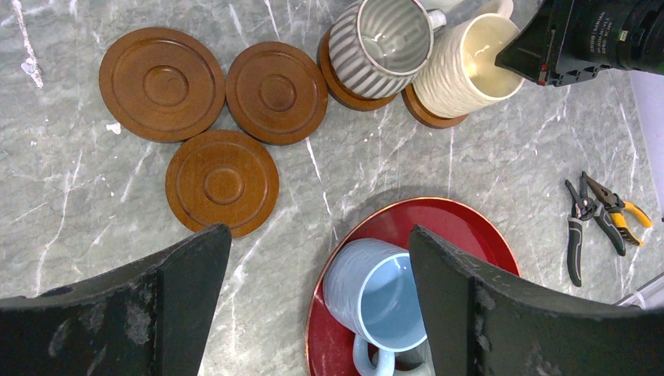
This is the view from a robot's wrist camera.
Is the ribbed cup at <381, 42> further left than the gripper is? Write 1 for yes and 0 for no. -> 0
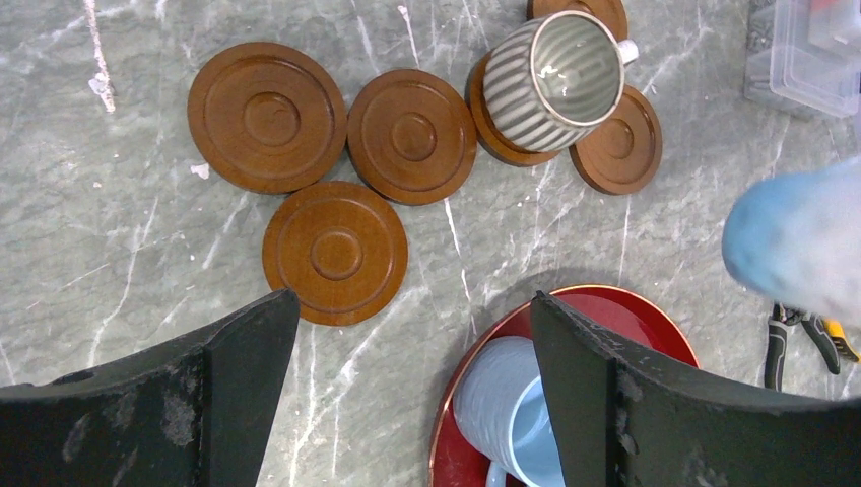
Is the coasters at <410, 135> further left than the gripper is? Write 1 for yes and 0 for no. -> 1
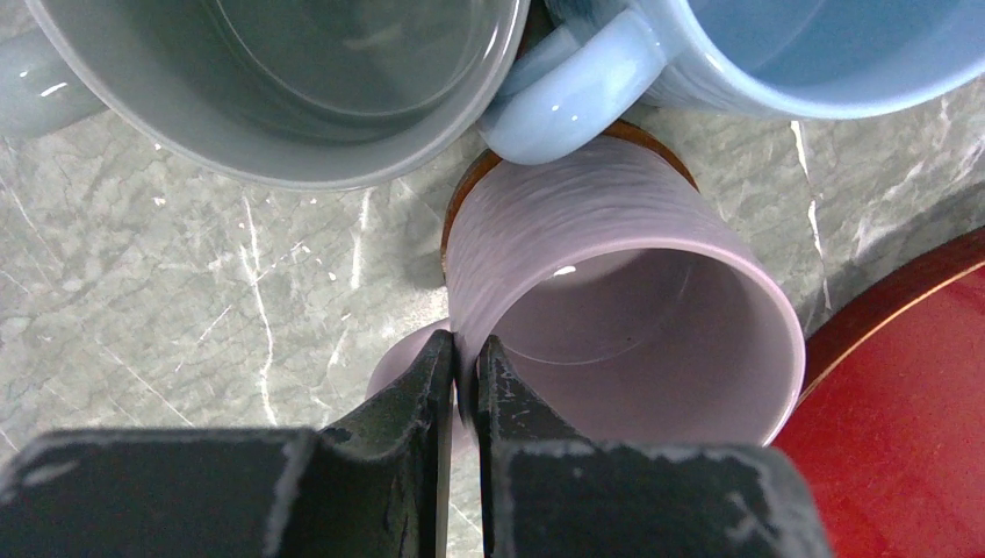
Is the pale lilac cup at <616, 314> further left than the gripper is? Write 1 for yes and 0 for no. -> 0
